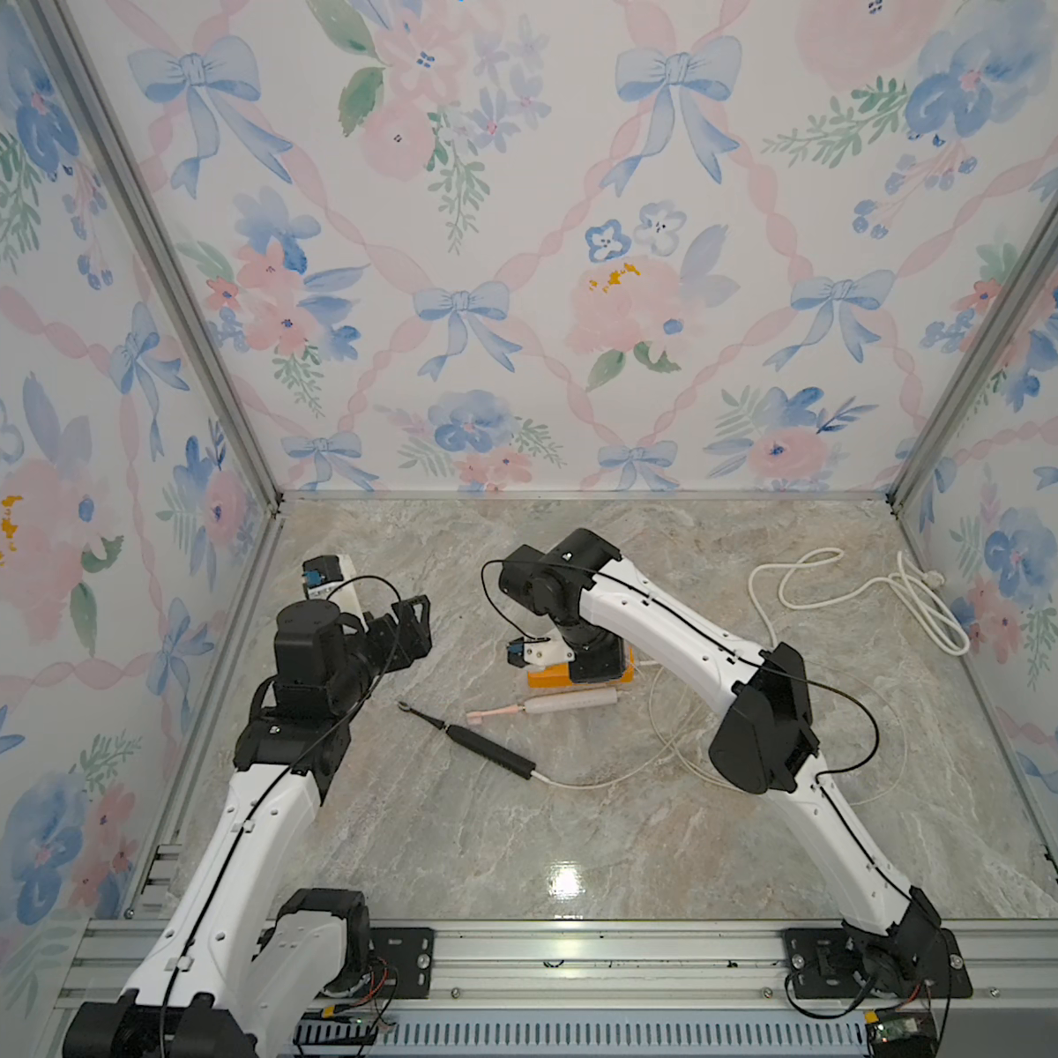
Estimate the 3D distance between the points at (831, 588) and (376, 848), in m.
0.810
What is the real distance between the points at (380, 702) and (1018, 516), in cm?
97.6
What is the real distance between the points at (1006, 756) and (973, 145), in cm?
82.6
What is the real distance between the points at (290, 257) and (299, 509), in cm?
45.9
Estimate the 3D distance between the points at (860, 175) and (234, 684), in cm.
112.3
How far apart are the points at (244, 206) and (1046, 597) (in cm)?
120.2
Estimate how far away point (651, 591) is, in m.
0.646
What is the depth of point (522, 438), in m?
1.176
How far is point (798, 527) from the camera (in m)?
1.189
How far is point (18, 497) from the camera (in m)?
0.660
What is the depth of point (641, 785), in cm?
89.3
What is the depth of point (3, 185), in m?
0.654
